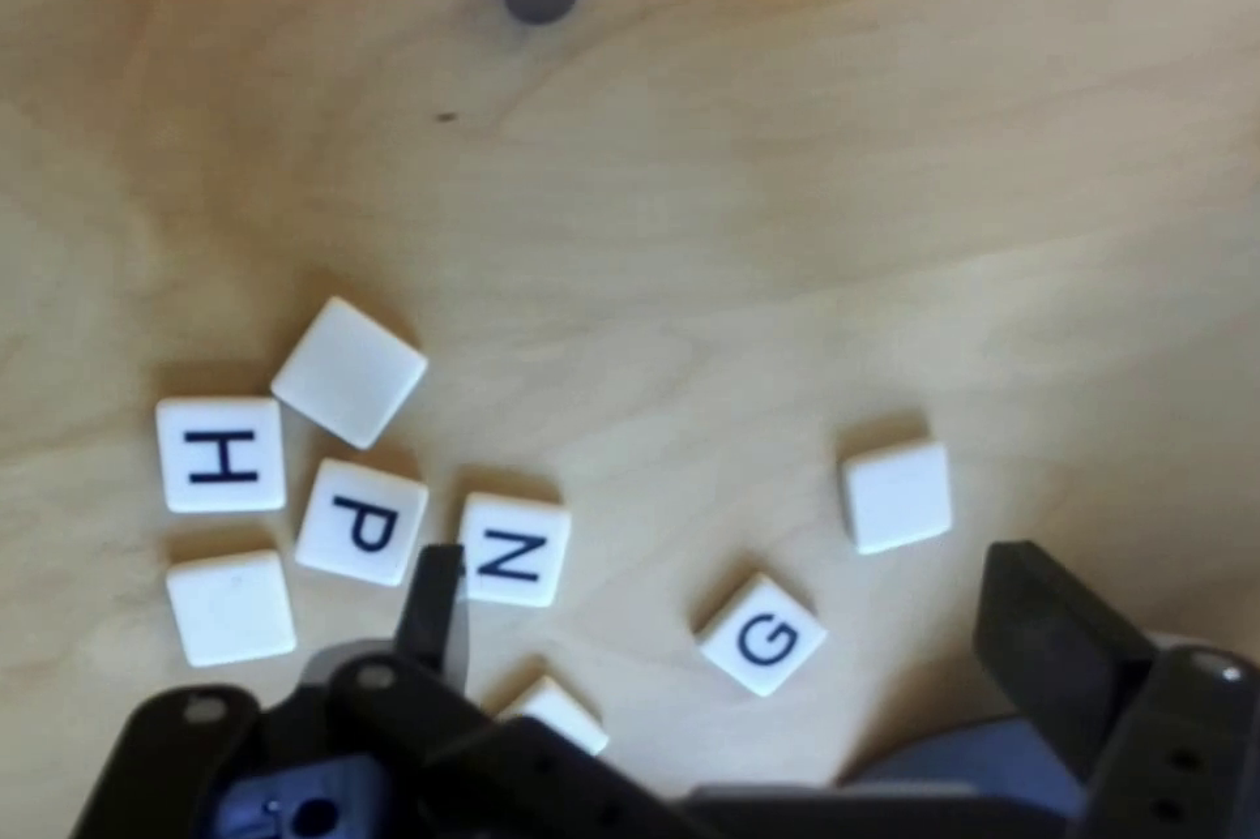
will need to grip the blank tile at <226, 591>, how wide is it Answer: About 19 mm
